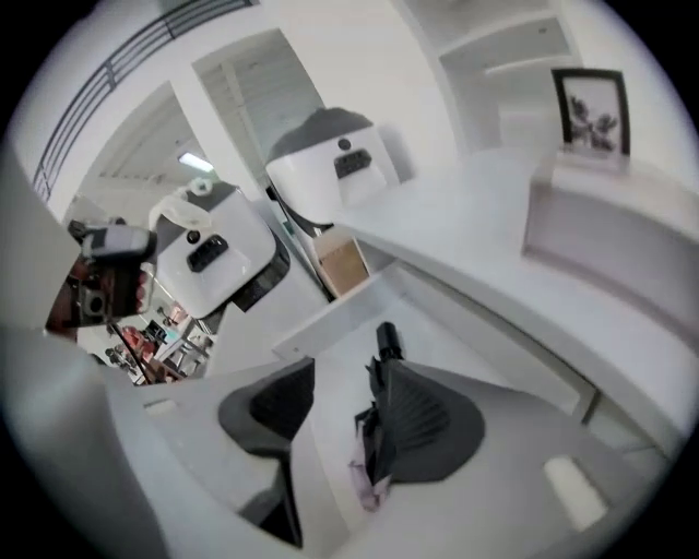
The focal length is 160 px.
Question: Between the surface at (368, 336) and the surface at (427, 333), how far is it, in centimeters? Digits only.
Answer: 11.4

Question: Please report the distance between the lens and the surface at (306, 161). (Unit: centimeters) Digits only.
Answer: 52.7

Question: Given the surface at (344, 147) and the surface at (427, 333), return the one closer to the camera.
Answer: surface at (427, 333)

Question: Straight-line distance, the surface at (306, 161) to the surface at (213, 290), in centimeters? Digits only.
Answer: 61.6

Question: How far is the surface at (213, 290) from me, looking through this camera, in centimeters? Digits only.
Answer: 54.1

